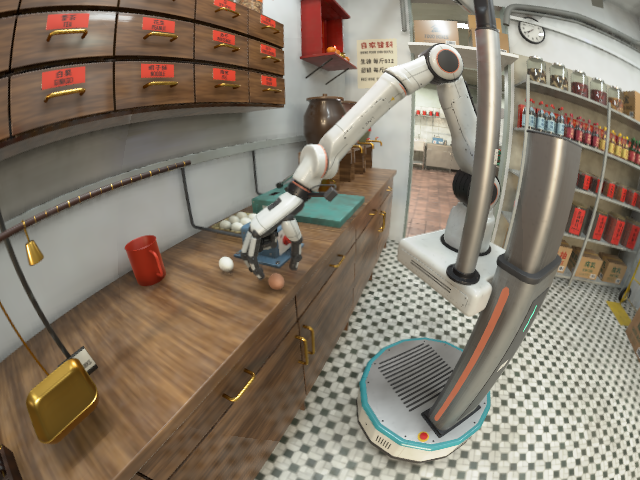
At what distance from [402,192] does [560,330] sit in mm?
2072

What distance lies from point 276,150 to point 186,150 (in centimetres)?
69.2

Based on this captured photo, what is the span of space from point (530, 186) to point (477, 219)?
141 millimetres

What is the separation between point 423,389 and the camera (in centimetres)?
93.9

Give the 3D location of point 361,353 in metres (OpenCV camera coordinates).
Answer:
(0.255, 0.698, 1.468)

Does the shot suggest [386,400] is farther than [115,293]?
Yes

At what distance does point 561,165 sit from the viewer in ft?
1.068

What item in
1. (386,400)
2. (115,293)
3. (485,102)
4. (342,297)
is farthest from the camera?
(342,297)

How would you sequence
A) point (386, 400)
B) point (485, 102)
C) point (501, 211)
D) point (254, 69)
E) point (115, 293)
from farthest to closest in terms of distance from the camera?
point (501, 211), point (386, 400), point (254, 69), point (115, 293), point (485, 102)

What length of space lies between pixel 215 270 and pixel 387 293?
1550 millimetres

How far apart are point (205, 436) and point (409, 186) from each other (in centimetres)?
264.4

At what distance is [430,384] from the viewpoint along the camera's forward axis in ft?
3.136

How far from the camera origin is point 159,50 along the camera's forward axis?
1.529ft

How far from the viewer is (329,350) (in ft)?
4.100

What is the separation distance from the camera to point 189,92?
24.00 inches

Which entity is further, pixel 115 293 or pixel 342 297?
pixel 342 297

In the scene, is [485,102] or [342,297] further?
[342,297]

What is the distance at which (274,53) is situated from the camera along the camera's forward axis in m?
0.909

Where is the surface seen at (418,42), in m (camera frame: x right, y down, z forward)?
(0.862, -1.729, 1.679)

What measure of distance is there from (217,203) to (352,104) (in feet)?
4.137

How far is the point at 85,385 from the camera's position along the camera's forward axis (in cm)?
27.9

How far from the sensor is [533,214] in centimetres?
40.1

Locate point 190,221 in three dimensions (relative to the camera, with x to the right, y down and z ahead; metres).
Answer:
(-0.555, -0.079, 1.010)
